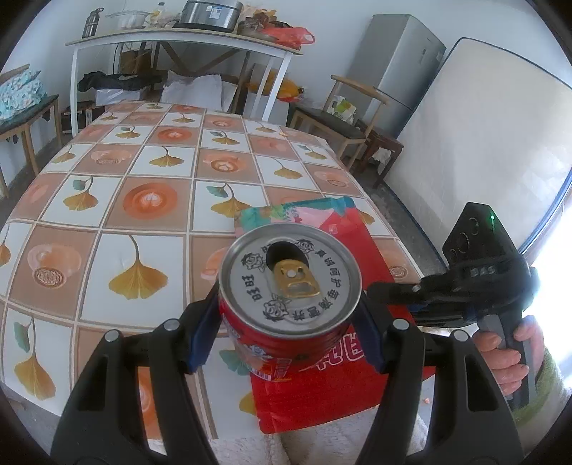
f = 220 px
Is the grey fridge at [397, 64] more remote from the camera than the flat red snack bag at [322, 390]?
Yes
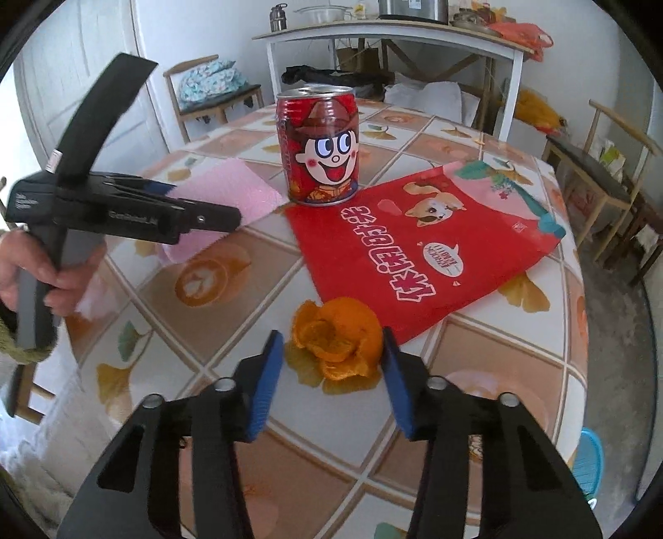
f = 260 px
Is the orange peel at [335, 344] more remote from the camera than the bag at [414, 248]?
No
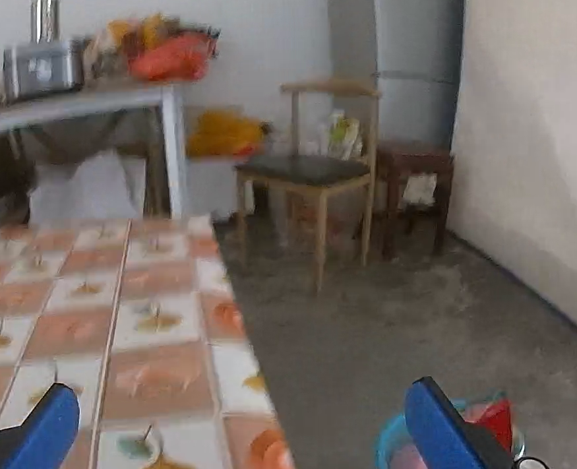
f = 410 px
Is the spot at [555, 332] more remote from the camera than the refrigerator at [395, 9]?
No
